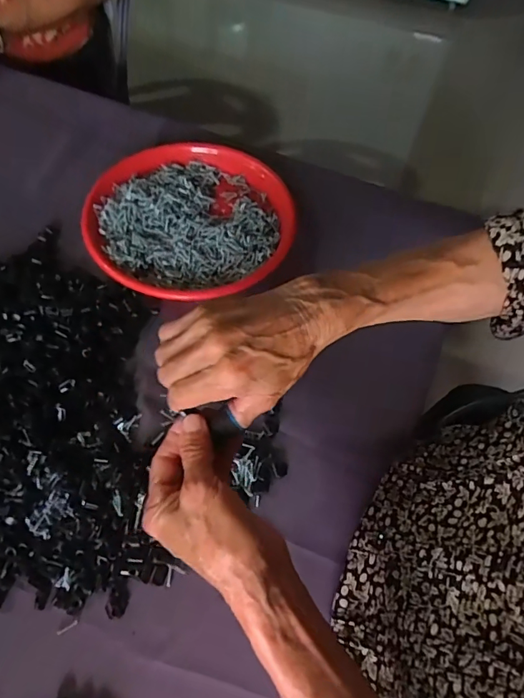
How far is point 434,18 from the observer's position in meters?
1.802

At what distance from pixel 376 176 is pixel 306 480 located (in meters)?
1.302

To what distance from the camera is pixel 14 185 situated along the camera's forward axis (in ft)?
1.917

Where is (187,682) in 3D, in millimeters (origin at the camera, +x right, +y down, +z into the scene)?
(-56, 251, 330)

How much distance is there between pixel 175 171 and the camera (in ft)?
1.950

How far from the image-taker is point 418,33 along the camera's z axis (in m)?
1.845

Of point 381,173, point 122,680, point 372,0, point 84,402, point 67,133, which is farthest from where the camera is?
point 372,0

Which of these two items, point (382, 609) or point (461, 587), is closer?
point (461, 587)

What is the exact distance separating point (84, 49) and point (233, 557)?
944mm

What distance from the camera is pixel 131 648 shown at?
13.37 inches

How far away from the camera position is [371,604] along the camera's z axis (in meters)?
0.341

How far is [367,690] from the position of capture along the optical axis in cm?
25.7

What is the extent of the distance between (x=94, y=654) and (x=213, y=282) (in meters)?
0.363

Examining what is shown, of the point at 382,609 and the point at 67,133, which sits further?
the point at 67,133

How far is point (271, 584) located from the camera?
25.4cm

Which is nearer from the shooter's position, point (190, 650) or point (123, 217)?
point (190, 650)

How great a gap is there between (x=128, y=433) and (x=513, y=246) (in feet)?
1.142

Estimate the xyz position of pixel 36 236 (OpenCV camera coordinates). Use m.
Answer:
(-0.262, -0.130, 0.541)

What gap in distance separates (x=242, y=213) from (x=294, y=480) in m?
0.317

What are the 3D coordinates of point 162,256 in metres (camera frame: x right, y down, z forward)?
(-0.113, -0.103, 0.529)

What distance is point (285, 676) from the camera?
0.237 metres

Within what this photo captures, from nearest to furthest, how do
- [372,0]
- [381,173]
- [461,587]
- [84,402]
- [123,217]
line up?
1. [461,587]
2. [84,402]
3. [123,217]
4. [381,173]
5. [372,0]

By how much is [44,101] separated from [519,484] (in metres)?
0.723
